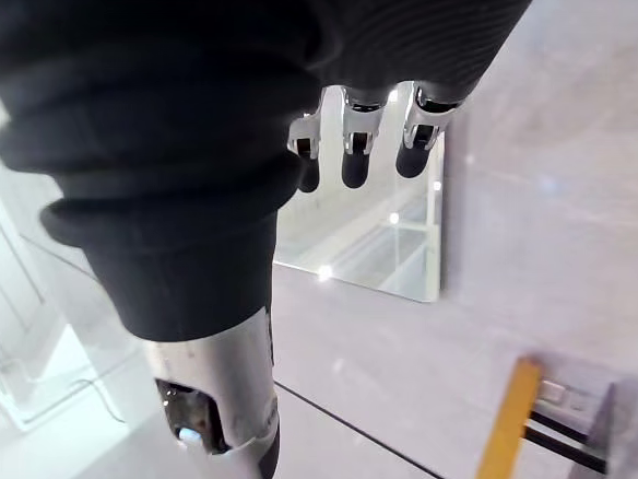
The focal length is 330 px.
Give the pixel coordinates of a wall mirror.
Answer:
(388, 243)

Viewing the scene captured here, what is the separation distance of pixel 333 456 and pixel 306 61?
545 millimetres

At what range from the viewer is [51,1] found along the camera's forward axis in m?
0.038

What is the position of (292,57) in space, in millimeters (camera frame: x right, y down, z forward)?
(-5, -30, 56)

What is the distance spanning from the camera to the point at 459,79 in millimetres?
92

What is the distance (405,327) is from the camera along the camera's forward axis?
0.311 meters

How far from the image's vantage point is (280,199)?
0.066m

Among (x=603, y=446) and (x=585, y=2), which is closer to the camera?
(x=585, y=2)

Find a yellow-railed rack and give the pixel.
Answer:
(508, 432)

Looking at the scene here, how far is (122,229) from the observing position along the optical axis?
0.052 m

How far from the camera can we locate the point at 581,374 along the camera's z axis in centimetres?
22.9

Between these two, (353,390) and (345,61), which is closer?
(345,61)

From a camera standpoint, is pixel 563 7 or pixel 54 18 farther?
pixel 563 7

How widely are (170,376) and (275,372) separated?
0.476 meters

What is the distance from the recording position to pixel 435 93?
0.102 metres

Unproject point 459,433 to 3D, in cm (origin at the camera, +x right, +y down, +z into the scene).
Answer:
(13.7, 19.0, 32.6)

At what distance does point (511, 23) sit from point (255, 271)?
0.253 feet

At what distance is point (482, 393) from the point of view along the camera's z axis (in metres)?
0.289

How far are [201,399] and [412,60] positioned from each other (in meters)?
0.093
